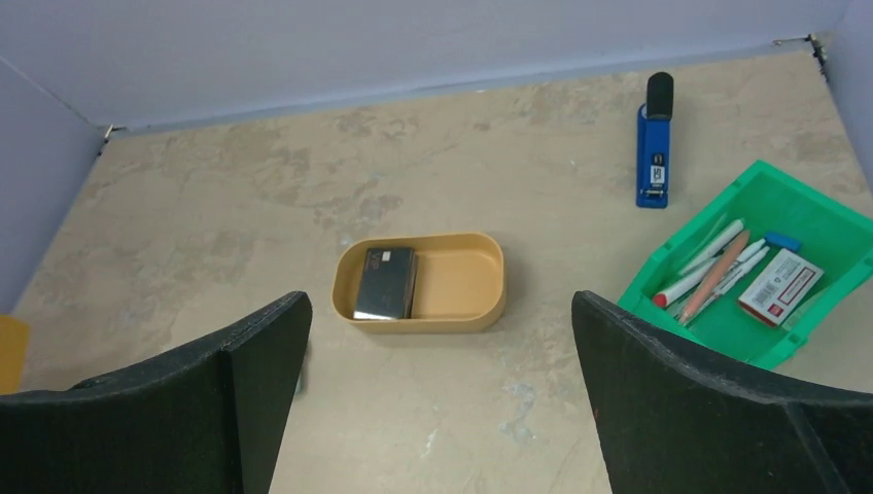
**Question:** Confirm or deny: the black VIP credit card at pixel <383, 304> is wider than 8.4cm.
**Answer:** Nope

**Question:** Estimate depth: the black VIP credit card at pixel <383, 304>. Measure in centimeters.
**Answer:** About 48.2cm

